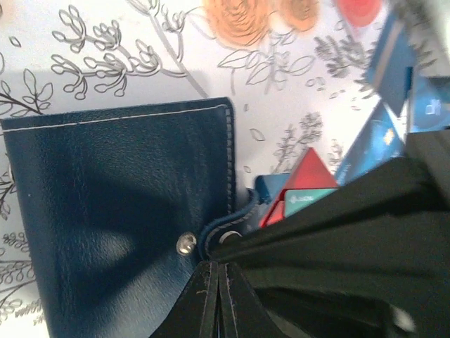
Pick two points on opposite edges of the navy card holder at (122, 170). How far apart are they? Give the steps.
Actual span ≈ 7.3 cm
Edges: (28, 239), (235, 192)
Span in pixels = √((235 − 28)² + (239 − 192)²) = 212 px
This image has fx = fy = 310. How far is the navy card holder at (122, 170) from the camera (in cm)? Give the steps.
Distance = focal length × actual span ÷ span in pixels = 310 × 7.3 ÷ 212 = 10.7 cm
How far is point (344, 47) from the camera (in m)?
0.180
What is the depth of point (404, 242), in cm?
7.4
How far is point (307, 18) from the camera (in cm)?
16.2
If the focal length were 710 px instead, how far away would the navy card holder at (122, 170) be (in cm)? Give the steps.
Distance = focal length × actual span ÷ span in pixels = 710 × 7.3 ÷ 212 = 24.4 cm
